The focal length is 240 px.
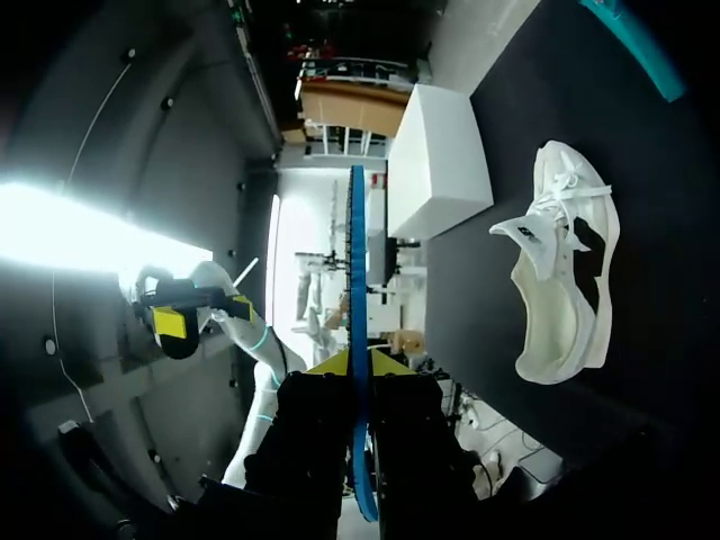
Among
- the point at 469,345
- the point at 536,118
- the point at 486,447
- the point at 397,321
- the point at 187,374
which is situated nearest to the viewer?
the point at 536,118

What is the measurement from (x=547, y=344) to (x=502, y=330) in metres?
0.199

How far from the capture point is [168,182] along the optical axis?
6.683 feet

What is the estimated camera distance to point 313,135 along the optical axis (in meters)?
4.324

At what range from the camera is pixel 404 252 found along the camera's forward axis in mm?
2055

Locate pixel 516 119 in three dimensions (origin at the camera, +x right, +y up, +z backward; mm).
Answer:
(278, 261, -300)

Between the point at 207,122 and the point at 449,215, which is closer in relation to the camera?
the point at 449,215

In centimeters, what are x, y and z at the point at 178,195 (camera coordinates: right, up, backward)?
(-236.4, 90.5, -230.2)

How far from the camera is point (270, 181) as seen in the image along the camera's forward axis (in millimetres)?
4613

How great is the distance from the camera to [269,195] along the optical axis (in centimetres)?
458.0

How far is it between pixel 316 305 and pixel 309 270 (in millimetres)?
943

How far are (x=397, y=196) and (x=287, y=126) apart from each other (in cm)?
465.5

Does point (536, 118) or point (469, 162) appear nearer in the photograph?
point (536, 118)

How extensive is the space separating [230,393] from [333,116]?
16.797 feet

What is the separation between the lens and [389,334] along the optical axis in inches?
153.07

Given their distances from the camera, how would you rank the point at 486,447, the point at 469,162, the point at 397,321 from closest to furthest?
the point at 469,162 < the point at 486,447 < the point at 397,321

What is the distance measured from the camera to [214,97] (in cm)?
231.9

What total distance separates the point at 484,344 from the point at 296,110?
16.819ft

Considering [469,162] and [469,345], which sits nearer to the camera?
[469,162]

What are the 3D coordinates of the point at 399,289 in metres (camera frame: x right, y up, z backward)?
(0.575, -0.366, -3.563)

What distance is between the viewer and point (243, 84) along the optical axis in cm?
261.9

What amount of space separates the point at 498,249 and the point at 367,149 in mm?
4708

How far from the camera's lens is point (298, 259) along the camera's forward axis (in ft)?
5.604
